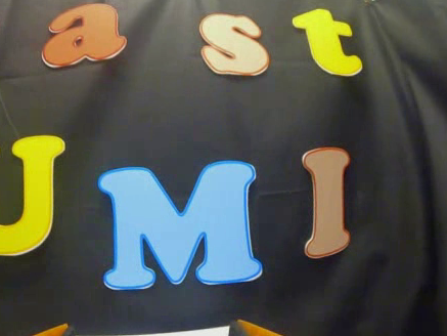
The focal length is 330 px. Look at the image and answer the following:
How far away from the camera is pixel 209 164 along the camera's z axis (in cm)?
73.3

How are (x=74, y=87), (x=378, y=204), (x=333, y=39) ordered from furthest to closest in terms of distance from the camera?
(x=333, y=39), (x=378, y=204), (x=74, y=87)

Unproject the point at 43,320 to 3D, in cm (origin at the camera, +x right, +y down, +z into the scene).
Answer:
(-38.4, 38.6, 58.9)

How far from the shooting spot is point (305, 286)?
29.13 inches

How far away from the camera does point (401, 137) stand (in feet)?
2.808

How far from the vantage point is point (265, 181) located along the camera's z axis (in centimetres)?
75.2

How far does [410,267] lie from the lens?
77.5 cm

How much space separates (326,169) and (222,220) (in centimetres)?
29.8

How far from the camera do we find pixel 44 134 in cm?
67.2

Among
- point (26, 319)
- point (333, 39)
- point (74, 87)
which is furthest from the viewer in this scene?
point (333, 39)

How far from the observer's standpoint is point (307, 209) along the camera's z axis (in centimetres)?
76.7

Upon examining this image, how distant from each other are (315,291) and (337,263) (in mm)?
95

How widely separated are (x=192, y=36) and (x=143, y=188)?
0.472 metres

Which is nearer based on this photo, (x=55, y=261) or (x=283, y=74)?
(x=55, y=261)

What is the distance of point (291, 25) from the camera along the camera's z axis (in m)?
0.903

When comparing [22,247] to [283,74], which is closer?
[22,247]

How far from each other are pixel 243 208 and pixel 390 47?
31.22 inches

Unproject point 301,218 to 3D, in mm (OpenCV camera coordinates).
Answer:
(184, 130, 759)

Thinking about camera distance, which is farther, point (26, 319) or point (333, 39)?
point (333, 39)

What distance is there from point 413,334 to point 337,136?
0.671m

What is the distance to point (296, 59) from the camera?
2.847ft

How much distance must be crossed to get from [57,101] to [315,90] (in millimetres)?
645

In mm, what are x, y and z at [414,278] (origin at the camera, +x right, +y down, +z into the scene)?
(543, 318, 766)
